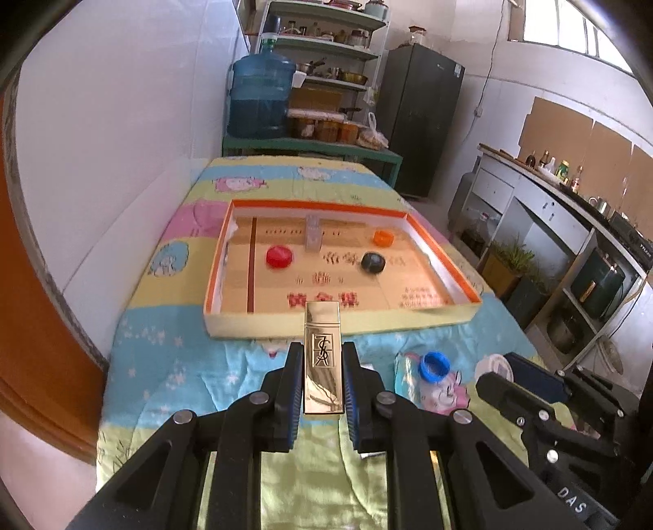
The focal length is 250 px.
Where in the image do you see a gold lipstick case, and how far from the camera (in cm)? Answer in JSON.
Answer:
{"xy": [321, 355], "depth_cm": 11.6}

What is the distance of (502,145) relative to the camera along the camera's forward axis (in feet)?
4.603

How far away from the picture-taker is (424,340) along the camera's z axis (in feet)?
0.792

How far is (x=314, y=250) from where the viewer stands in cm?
31.5

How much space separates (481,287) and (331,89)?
2239mm

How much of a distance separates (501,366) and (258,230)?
326 mm

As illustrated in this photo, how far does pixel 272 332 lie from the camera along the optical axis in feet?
0.683

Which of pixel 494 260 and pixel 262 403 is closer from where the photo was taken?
pixel 262 403

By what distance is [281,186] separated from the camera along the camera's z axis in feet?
1.623

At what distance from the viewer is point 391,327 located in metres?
0.240

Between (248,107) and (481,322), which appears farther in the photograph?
(248,107)

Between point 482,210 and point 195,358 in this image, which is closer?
point 195,358

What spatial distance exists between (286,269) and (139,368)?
189 mm

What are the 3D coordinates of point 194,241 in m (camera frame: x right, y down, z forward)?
(-0.176, -0.059, 0.305)

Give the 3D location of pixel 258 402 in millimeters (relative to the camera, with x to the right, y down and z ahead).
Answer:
(-22, 41, 78)

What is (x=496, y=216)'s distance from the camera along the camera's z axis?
1242mm

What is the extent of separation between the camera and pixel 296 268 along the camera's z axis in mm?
288

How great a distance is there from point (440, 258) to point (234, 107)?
0.988 metres
